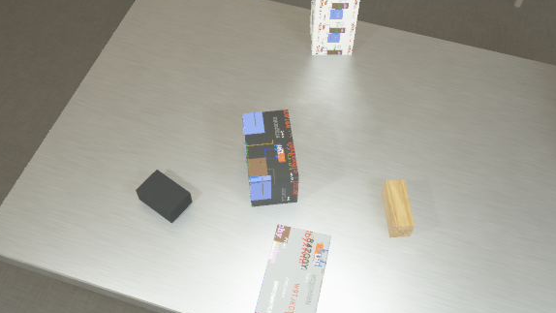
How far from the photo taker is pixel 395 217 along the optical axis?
0.822 meters

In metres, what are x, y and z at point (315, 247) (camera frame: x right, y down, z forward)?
(0.046, 0.113, 0.757)

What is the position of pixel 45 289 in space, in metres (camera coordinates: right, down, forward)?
(-0.680, 0.387, 1.782)

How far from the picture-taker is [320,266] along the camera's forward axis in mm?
743

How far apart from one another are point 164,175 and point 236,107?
0.177 meters

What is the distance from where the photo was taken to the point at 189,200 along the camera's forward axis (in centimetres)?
85.9

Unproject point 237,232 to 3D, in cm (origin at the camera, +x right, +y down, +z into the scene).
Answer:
(-5.6, 10.5, 84.7)

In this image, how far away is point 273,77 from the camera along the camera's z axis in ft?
3.281

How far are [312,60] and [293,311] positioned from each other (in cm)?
46.2

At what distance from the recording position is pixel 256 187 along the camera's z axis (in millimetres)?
822

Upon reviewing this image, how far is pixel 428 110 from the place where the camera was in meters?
0.963

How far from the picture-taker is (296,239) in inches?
30.02

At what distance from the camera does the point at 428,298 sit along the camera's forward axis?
0.796 m

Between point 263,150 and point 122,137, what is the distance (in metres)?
0.242

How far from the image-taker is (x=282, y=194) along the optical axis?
33.34 inches
